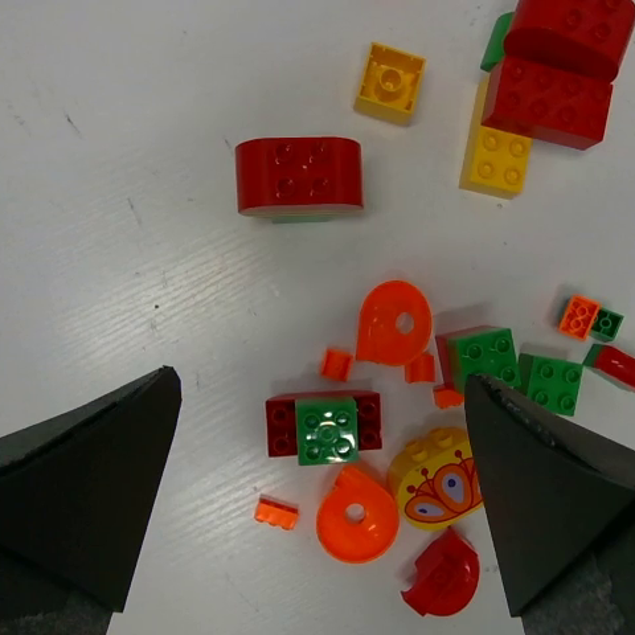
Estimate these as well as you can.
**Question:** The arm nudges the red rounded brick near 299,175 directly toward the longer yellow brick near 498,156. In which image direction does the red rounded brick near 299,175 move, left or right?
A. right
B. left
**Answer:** A.

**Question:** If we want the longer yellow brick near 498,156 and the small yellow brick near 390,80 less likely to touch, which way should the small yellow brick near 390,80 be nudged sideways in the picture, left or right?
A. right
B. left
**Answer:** B.

